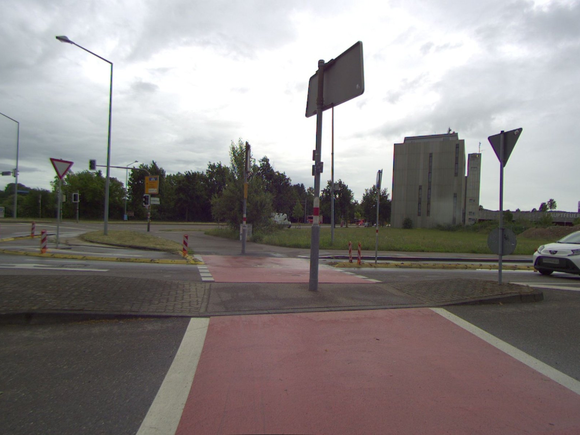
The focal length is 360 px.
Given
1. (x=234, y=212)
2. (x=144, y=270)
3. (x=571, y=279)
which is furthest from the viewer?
(x=234, y=212)

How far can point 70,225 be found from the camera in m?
28.8

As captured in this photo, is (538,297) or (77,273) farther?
(538,297)

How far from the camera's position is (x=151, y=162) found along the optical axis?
212ft

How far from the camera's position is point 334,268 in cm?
984

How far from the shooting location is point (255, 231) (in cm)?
2043

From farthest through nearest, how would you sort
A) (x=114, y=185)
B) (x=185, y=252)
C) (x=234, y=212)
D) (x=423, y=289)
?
(x=114, y=185)
(x=234, y=212)
(x=185, y=252)
(x=423, y=289)

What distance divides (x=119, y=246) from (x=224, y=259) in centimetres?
649

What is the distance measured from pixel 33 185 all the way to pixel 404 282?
62.9 meters

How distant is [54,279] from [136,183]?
209ft

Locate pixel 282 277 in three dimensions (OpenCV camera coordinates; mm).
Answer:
(-171, 1255, 7694)

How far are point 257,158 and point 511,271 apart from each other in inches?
1777

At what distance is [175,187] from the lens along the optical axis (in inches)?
2876

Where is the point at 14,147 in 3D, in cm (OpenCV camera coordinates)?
(-2746, -668, 3438)

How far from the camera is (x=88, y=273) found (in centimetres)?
632

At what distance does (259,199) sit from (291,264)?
12.7 meters

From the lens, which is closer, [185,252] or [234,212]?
[185,252]

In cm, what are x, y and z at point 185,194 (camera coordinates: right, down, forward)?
(-2199, -464, 7355)

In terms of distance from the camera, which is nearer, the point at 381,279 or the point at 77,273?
the point at 77,273

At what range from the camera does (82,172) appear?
182 ft

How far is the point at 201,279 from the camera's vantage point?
22.6 feet

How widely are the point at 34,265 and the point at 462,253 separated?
16.7 m

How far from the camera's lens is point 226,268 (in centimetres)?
895
